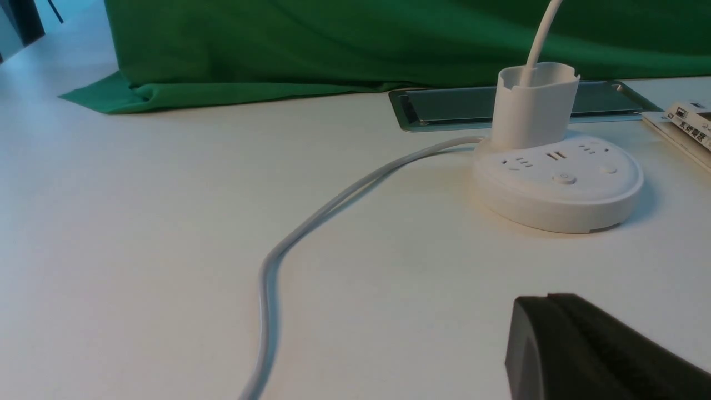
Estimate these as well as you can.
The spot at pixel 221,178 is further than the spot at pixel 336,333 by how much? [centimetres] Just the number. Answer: 16.3
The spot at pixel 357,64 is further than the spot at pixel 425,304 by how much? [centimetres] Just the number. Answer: 29.3
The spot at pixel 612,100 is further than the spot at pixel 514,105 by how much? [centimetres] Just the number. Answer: 17.4
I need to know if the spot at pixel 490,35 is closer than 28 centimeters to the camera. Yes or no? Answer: No
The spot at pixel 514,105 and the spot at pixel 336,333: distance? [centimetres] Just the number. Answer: 23.8
